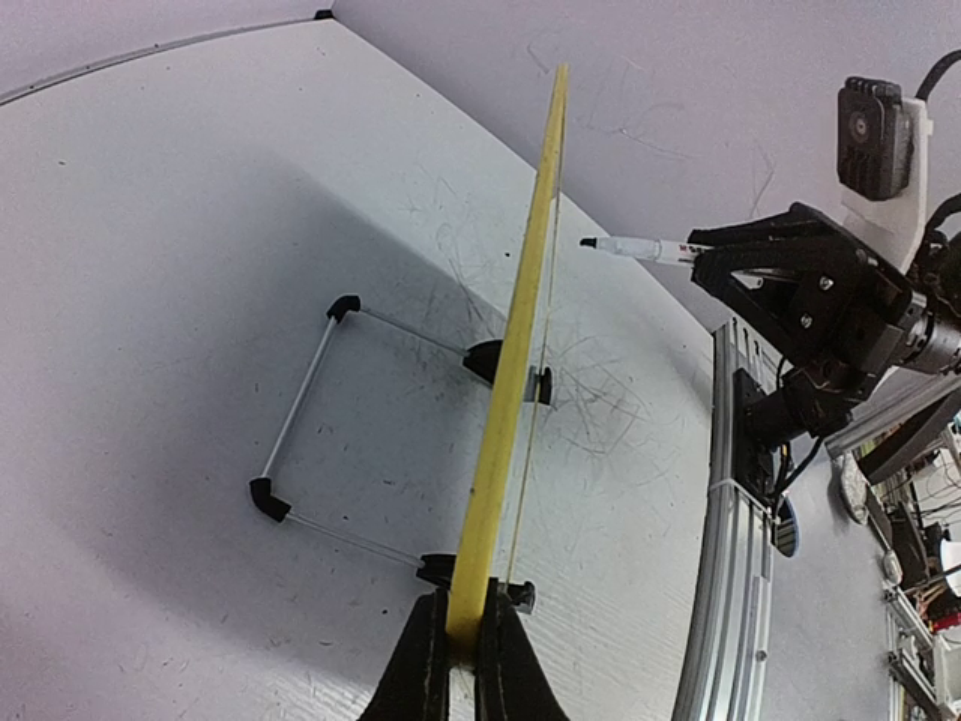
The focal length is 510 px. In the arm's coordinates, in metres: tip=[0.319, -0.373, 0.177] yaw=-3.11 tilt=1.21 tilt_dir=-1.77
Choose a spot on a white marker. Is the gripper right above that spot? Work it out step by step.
White marker: pixel (658, 251)
Spot straight below the gripper: (283, 656)
Gap right in the image ~ 0.086 m
Gap up in the image ~ 0.148 m
Image right, in the arm's axes = (cos(yaw), sin(yaw)) = (cos(-3.11), sin(-3.11)) = (-1.000, -0.032)
Image up, in the arm's axes = (-sin(yaw), cos(yaw)) = (0.032, -1.000)
Move = gap right * image right + gap up * image up = 0.086 * (-1.000, -0.032) + 0.148 * (0.032, -1.000) = (-0.081, -0.151) m
Goal = tip + move = (0.319, -0.373) + (-0.081, -0.151) = (0.238, -0.524) m
Distance to move = sqrt((-0.081)**2 + (-0.151)**2) = 0.171 m
Lined up (within 0.02 m)? 0.171 >= 0.02, so no
